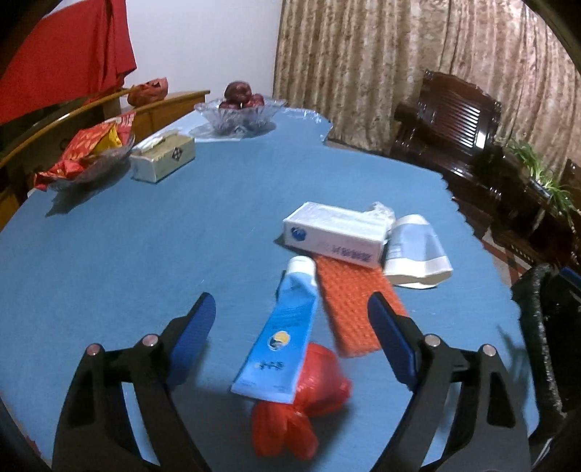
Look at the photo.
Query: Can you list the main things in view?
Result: Blue-covered table, white box, blue tube, orange cloth, red bundle, bowls, small carton, dark chair, curtains, plant
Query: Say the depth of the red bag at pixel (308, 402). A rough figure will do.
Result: 11 cm
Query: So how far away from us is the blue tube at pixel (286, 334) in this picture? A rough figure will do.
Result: 15 cm
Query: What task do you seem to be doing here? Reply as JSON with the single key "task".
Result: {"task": "picking up or sorting small items on a table"}
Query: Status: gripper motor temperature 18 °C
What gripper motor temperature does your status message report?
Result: The status message reports a gripper motor temperature of 18 °C.
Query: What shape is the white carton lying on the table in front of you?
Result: It is a long rectangular box.
